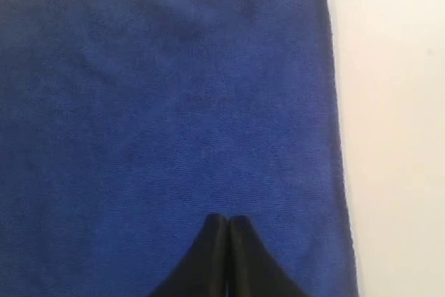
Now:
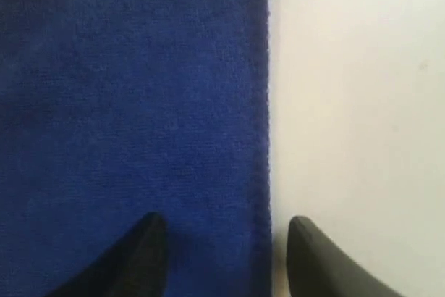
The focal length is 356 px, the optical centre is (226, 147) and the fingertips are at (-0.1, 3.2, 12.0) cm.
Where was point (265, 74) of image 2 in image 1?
[331, 69]
